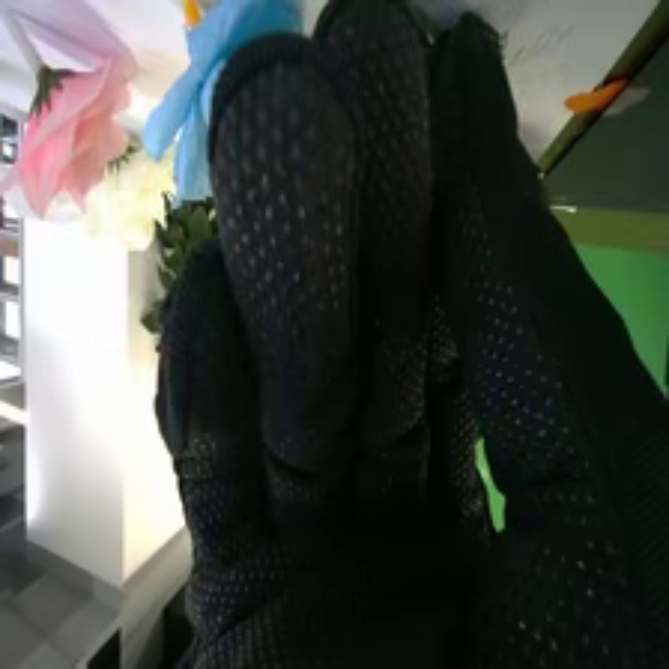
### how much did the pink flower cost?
can't tell from the photo

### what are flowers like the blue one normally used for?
decoration

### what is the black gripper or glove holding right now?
nothing that can be seen

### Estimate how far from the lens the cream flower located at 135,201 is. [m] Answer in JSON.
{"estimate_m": 0.21}

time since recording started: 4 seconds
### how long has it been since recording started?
4 seconds

